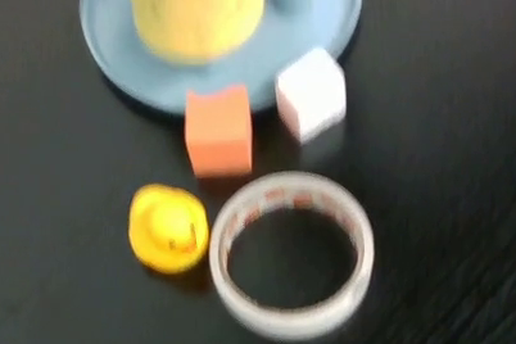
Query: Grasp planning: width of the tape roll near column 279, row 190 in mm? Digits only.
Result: 94
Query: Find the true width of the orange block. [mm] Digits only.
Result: 41
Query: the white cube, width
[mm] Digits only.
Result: 46
